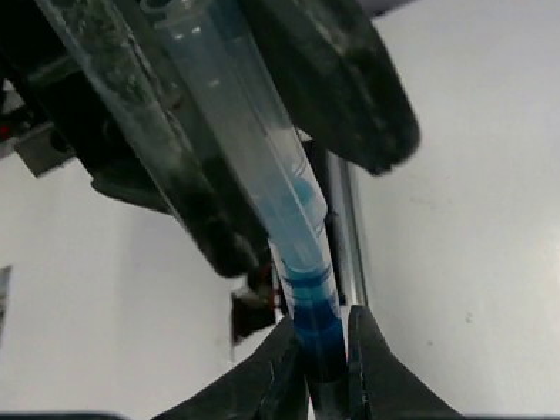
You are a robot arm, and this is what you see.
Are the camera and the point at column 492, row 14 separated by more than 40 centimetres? Yes
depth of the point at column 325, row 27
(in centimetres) 7.1 centimetres
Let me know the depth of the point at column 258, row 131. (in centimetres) 8.3 centimetres
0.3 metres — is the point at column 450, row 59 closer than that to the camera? No
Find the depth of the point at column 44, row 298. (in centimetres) 75.6 centimetres
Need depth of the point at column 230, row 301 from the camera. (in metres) 0.600 metres
